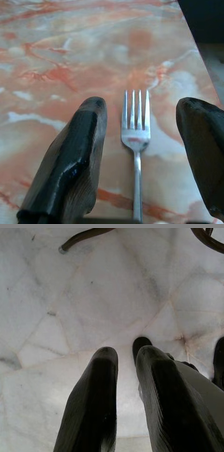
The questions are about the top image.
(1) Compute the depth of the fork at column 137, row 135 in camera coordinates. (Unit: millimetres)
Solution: 152 mm
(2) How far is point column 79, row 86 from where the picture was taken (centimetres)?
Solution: 19.8 cm
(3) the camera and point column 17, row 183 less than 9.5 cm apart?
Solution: no
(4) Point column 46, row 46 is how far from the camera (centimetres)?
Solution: 25.4 cm
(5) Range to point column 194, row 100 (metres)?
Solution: 0.091 m
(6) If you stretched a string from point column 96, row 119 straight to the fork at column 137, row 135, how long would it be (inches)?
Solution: 3.4 in
